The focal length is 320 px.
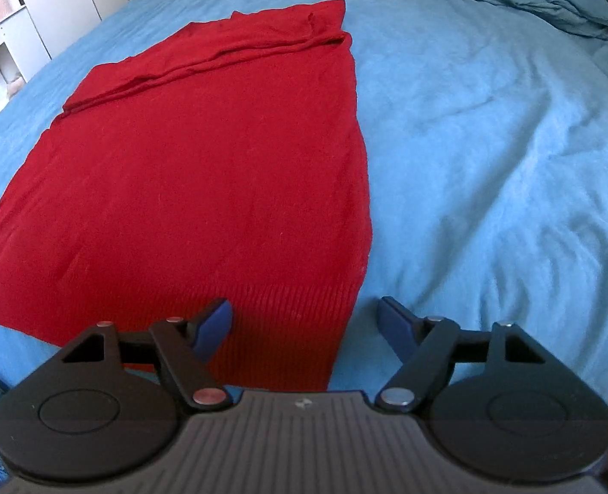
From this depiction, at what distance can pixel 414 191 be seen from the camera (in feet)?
0.59

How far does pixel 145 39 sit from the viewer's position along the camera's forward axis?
55.4 centimetres

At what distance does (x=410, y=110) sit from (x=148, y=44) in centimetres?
59.2

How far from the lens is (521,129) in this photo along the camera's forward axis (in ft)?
0.62

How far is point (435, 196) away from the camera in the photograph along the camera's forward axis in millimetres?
174

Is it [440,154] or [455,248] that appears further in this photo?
[440,154]

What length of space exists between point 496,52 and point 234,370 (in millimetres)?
399

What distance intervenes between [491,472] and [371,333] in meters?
0.10

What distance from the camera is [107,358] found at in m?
0.07

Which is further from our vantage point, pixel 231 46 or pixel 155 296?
pixel 231 46

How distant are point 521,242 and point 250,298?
150 millimetres

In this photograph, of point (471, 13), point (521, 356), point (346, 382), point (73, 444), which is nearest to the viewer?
point (73, 444)

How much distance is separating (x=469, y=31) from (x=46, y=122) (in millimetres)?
691

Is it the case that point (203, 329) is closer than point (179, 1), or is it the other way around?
point (203, 329)

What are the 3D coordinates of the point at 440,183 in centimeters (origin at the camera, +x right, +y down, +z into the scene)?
(8.2, -3.8, 17.7)

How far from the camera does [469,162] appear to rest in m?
0.18

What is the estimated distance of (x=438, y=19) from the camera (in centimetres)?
33.5

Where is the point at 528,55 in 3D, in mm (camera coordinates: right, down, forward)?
(272, -227, 259)

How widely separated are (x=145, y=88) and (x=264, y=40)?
165mm

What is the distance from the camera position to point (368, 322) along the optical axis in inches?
5.57

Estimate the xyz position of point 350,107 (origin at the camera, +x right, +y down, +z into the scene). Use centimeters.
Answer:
(3.7, -11.0, 23.4)

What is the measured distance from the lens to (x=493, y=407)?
4.9 centimetres

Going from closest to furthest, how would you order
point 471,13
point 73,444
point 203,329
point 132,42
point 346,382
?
point 73,444 → point 203,329 → point 346,382 → point 471,13 → point 132,42
